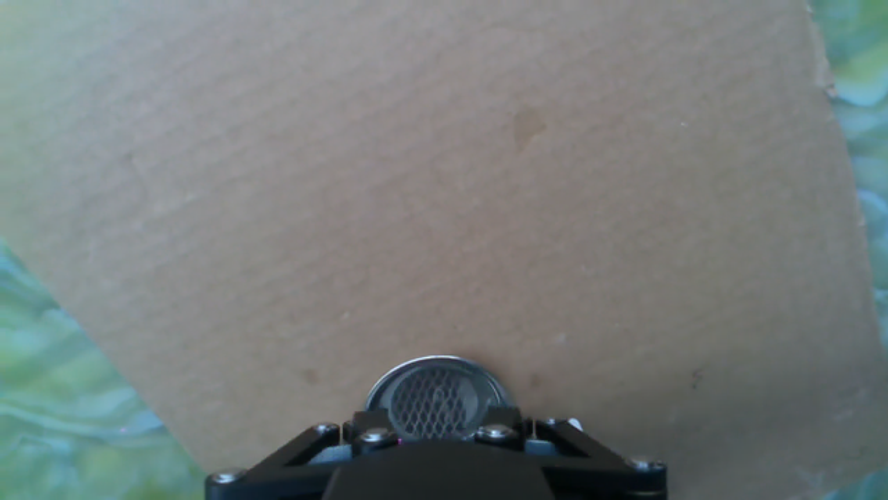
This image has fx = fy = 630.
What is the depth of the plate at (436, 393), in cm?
26.0
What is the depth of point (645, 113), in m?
0.223
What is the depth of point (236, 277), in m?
0.236
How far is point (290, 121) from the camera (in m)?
0.214
